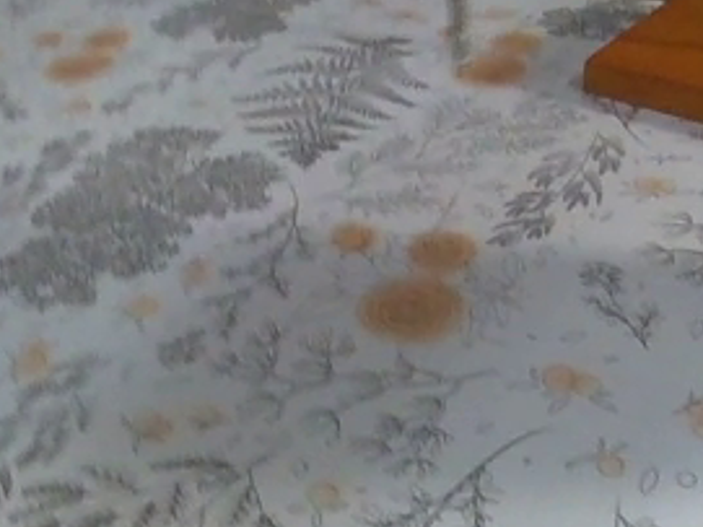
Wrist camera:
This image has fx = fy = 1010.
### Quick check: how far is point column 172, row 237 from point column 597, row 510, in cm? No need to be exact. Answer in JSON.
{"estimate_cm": 22}

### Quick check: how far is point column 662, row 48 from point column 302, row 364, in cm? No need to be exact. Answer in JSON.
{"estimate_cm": 28}

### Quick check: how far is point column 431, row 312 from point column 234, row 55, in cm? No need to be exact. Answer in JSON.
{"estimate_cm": 27}

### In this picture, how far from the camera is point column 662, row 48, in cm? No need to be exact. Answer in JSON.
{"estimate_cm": 52}

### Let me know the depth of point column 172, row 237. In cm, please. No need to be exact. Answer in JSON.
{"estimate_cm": 43}

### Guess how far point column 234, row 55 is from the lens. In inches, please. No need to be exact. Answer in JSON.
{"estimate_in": 23}

